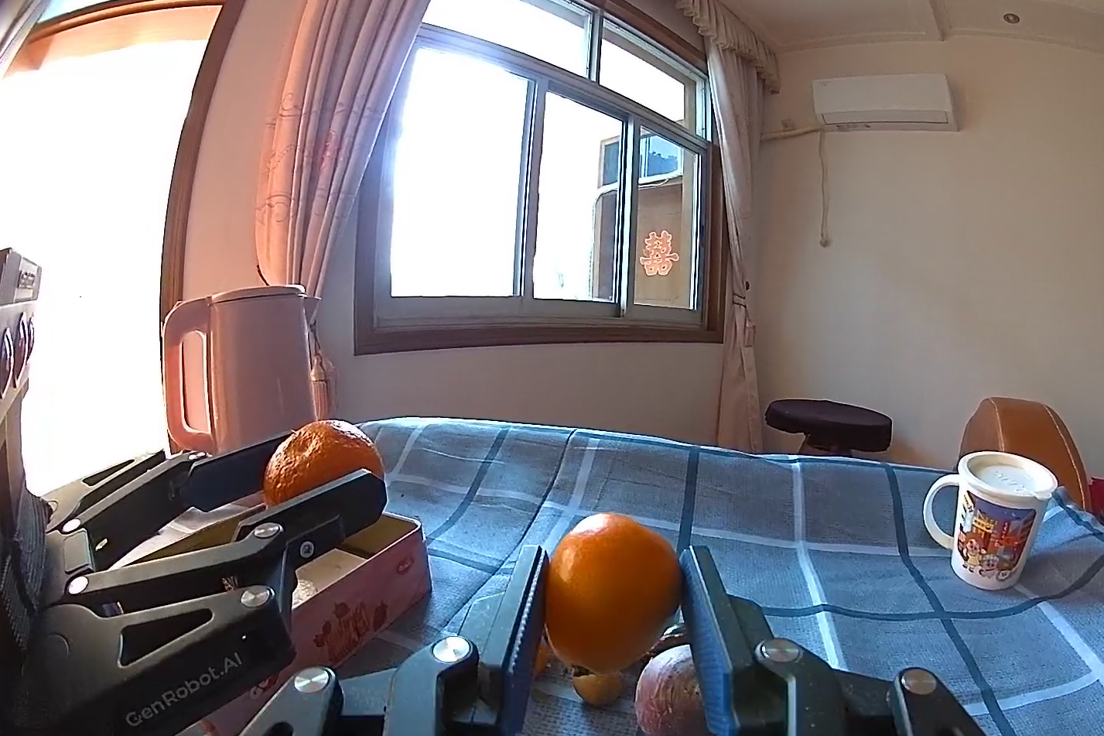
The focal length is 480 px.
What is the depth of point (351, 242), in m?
1.035
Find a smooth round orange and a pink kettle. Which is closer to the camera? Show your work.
Smooth round orange: pixel (615, 578), depth: about 10.3 cm
Pink kettle: pixel (250, 389), depth: about 38.7 cm
Compare the depths: 10.3 < 38.7
Closer to the camera: smooth round orange
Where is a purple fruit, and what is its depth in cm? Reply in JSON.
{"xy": [667, 689], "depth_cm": 17.7}
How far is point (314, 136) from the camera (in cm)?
79.3
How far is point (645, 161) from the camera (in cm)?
193.3
